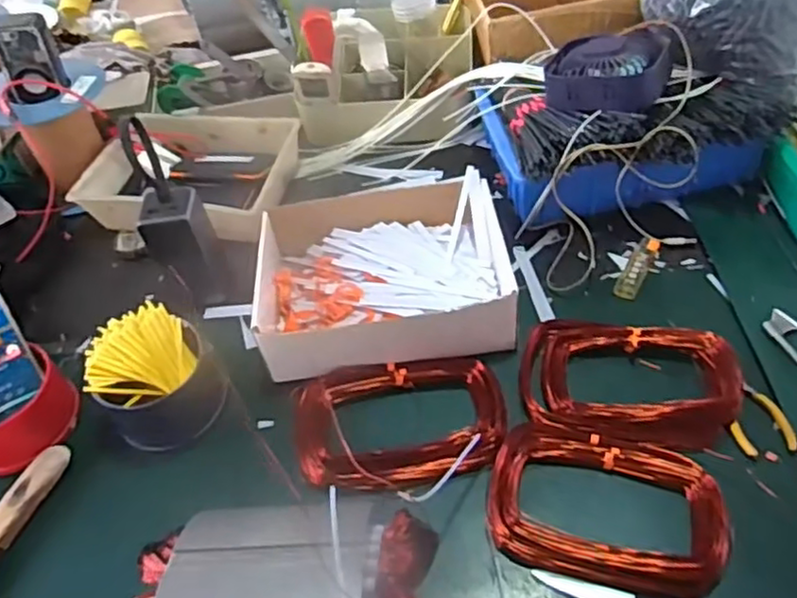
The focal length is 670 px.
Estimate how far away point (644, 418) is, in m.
0.580
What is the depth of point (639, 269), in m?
0.684
